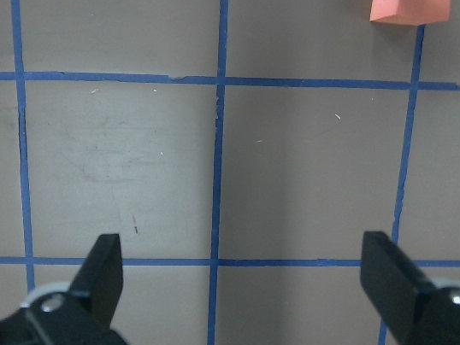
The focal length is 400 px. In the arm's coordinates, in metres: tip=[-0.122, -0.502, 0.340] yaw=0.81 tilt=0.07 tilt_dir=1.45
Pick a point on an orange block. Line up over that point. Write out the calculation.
Orange block: pixel (411, 7)
Where the gripper would land: (211, 131)
Gap right in the image ≈ 0.208 m
Gap up in the image ≈ 0.135 m
Image right, in the arm's axes = (cos(yaw), sin(yaw)) = (cos(0.81), sin(0.81)) = (0.689, 0.724)
Image up, in the arm's axes = (-sin(yaw), cos(yaw)) = (-0.724, 0.689)
Move = gap right · image right + gap up · image up = 0.208 · (0.689, 0.724) + 0.135 · (-0.724, 0.689) = (0.046, 0.244) m
Target = tip + move = (-0.122, -0.502) + (0.046, 0.244) = (-0.076, -0.258) m
Length of the move = √(0.046² + 0.244²) = 0.248 m
Lined up before the move (within 0.02 m)? 0.248 ≥ 0.02, so no
